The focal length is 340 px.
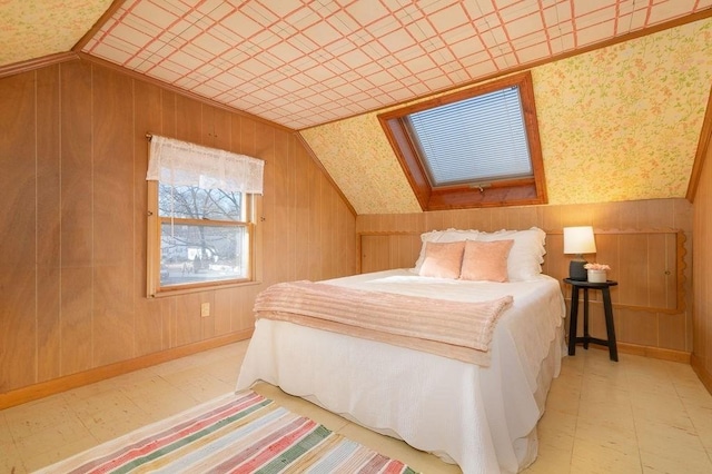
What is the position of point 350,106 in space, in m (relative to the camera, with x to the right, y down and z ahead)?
(-0.04, -1.14, 2.97)

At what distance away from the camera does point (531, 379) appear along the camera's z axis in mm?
1527

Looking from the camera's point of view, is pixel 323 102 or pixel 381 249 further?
pixel 381 249

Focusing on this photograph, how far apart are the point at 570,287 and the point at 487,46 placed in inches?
84.7

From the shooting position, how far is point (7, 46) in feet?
5.62

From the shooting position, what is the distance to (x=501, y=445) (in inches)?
51.7

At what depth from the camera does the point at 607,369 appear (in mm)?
2434

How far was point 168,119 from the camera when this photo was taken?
2.64 meters

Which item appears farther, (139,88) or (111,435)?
(139,88)

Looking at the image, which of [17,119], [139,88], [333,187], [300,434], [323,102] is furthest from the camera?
[333,187]

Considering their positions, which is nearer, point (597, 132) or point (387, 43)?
point (387, 43)

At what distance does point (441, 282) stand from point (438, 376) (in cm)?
126

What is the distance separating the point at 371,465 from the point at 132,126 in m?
2.62

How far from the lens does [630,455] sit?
4.86 feet

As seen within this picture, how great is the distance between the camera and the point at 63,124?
213 cm

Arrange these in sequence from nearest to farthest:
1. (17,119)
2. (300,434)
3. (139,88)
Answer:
1. (300,434)
2. (17,119)
3. (139,88)

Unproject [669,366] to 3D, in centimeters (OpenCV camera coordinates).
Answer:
(227, 94, 247)

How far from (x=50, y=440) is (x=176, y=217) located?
1553 mm

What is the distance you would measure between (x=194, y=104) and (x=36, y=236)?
1450mm

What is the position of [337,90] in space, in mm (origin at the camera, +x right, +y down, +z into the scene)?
(-143, -1143, 2668)

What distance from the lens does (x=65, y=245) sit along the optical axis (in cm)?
214

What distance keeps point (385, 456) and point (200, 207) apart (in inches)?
91.6

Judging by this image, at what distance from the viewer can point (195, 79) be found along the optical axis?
2512 mm
